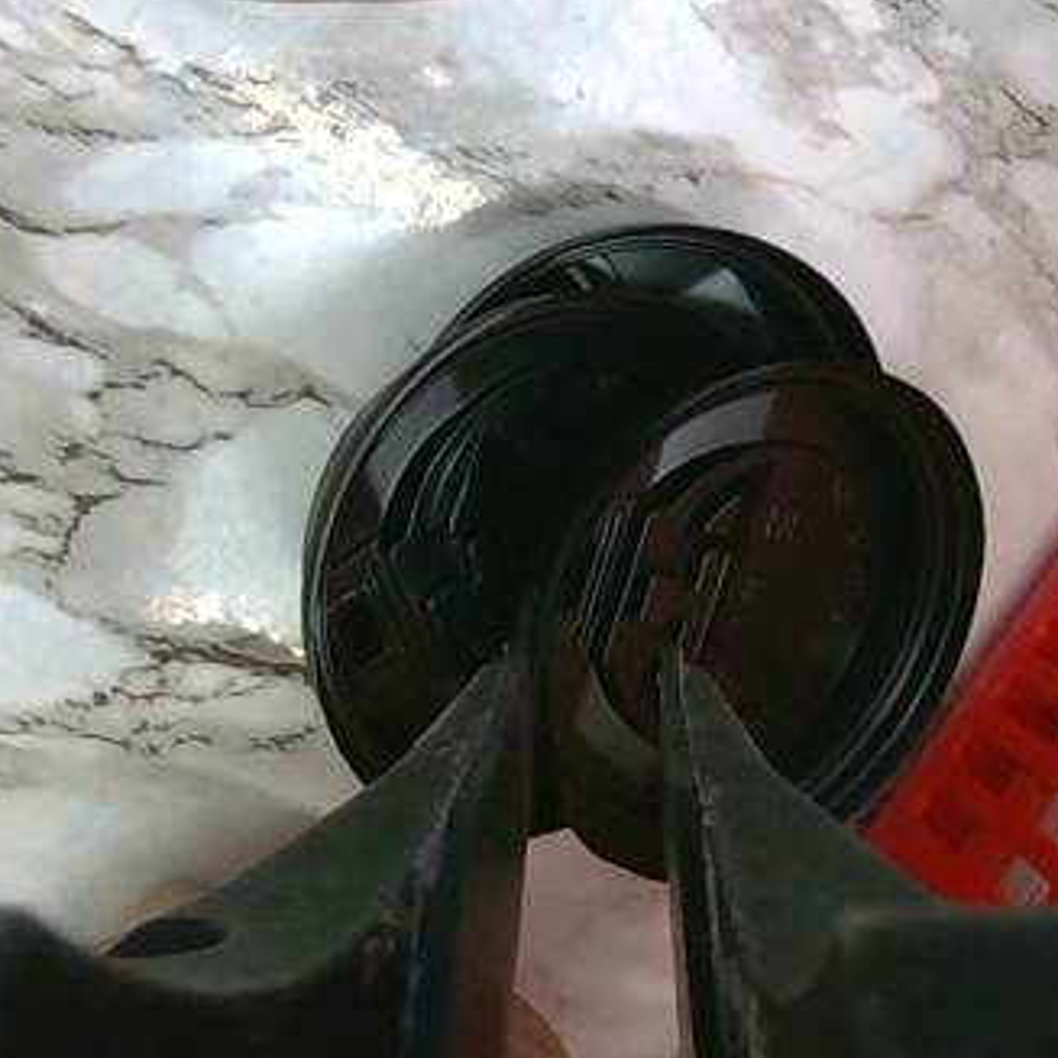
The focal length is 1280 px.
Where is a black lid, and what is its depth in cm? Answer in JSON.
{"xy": [448, 493], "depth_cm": 18.7}
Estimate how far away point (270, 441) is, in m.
0.212
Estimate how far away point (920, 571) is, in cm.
19.9
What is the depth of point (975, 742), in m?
0.266
